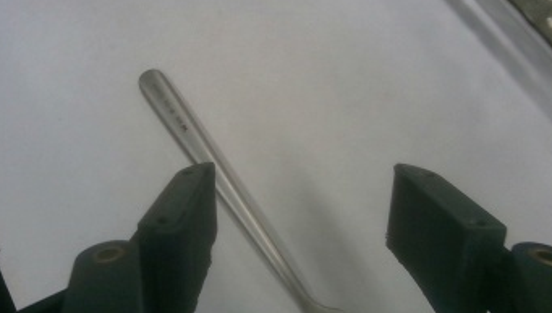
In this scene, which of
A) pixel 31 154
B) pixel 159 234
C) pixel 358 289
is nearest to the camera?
pixel 159 234

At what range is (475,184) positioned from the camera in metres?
0.15

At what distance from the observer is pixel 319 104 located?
0.547 ft

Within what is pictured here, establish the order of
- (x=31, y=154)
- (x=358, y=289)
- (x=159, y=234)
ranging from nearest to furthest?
(x=159, y=234) → (x=358, y=289) → (x=31, y=154)

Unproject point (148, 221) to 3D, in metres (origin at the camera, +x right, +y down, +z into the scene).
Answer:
(-0.026, 0.013, 0.072)

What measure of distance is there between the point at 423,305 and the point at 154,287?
11.8 centimetres

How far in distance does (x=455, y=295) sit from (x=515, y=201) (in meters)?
0.10

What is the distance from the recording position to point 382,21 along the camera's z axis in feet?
0.58

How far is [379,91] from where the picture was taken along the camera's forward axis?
0.548 feet

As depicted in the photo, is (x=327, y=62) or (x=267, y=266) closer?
(x=267, y=266)

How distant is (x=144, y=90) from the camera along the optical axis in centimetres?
17.2

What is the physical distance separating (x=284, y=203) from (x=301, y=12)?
0.10 meters

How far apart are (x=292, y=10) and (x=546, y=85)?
125mm

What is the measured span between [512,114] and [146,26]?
0.18 m

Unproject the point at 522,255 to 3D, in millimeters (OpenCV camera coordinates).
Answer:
(46, 18, 65)

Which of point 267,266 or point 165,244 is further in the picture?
point 267,266

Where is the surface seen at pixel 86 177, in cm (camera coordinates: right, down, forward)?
(-8.8, 1.0, 16.2)

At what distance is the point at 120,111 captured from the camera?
6.68 inches

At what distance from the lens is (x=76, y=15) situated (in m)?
0.18

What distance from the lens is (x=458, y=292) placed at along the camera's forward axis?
0.232ft

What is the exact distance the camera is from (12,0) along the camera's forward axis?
189 mm

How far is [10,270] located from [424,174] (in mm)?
174

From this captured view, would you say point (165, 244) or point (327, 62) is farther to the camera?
point (327, 62)
